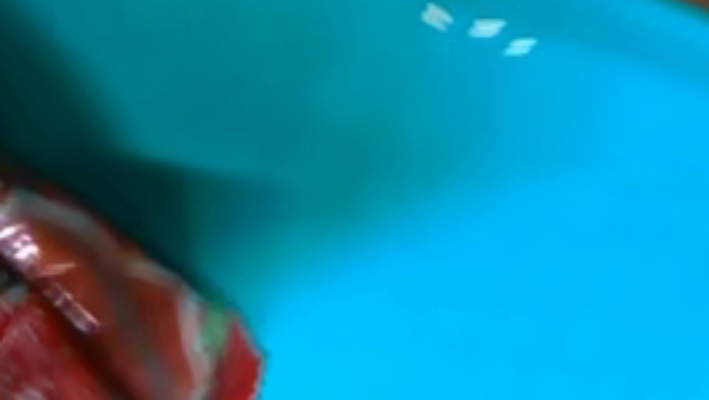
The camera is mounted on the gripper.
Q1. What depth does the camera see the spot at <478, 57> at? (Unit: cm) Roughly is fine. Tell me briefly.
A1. The spot at <478, 57> is at a depth of 16 cm.

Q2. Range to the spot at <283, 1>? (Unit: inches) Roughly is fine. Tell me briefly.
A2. Looking through the camera, the spot at <283, 1> is about 6 in away.

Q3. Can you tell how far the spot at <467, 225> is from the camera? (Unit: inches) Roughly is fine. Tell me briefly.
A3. From where the picture was taken, the spot at <467, 225> is about 7 in away.

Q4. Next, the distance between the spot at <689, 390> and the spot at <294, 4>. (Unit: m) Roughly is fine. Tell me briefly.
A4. Measured point to point, the spot at <689, 390> and the spot at <294, 4> are 0.15 m apart.

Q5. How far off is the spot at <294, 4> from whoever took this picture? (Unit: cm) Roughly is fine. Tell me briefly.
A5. The spot at <294, 4> appears at a camera distance of 15 cm.

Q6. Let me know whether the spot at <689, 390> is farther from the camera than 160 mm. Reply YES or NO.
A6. YES.

